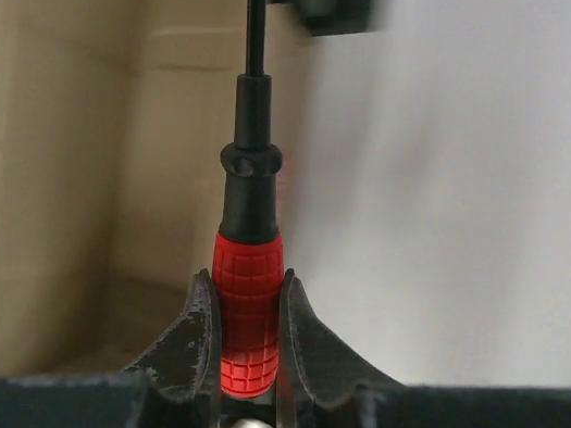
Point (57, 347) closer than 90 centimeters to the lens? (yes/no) yes
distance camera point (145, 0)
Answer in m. I'd estimate 0.481 meters.
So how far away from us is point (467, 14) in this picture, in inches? Roughly 15.2 inches from the viewpoint.
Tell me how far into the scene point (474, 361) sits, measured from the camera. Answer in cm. The camera is 37.9 centimeters from point (474, 361).
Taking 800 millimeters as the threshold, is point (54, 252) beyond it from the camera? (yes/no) no
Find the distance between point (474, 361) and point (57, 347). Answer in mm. Approximately 383 millimeters.
